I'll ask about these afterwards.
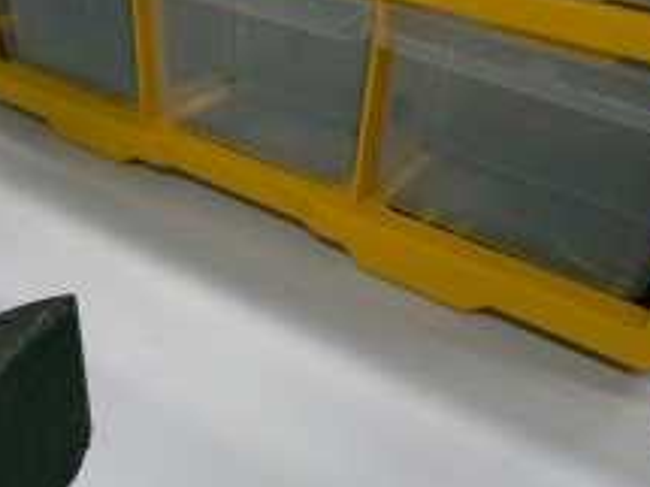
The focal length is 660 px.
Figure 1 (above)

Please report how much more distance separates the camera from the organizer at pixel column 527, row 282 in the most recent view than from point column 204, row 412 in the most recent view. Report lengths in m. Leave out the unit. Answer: 0.034
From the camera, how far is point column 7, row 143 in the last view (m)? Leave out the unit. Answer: 0.344
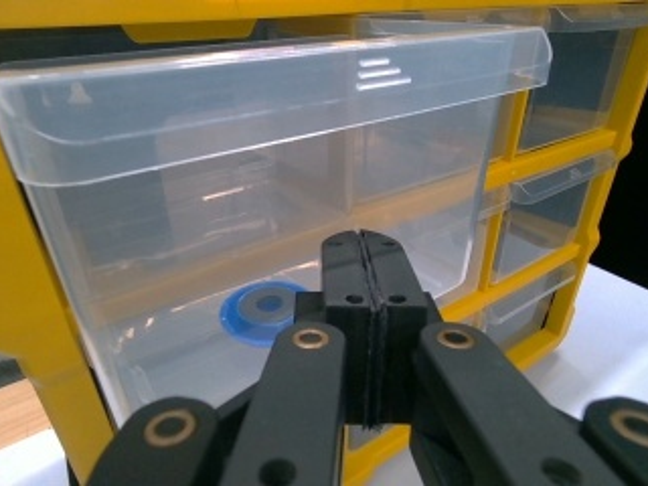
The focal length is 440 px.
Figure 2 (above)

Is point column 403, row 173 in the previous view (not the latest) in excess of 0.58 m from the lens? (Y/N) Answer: N.
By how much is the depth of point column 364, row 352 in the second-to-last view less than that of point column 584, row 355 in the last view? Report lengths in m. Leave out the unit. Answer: 0.184
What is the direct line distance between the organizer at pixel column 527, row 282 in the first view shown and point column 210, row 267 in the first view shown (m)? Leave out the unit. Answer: 0.125
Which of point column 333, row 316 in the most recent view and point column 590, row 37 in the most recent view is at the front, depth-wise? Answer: point column 333, row 316 in the most recent view
